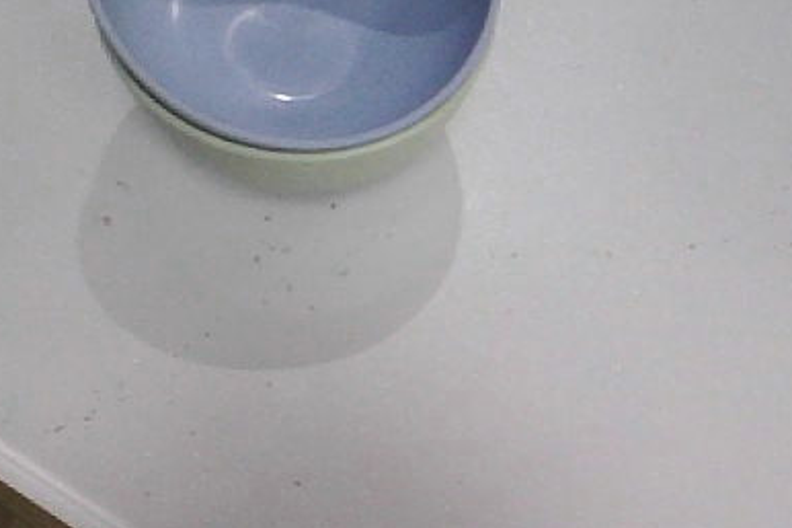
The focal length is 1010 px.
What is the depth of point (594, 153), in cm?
39.5
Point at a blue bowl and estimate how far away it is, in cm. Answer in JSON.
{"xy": [296, 15], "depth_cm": 38.5}
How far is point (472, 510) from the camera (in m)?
0.336
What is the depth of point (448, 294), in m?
0.366
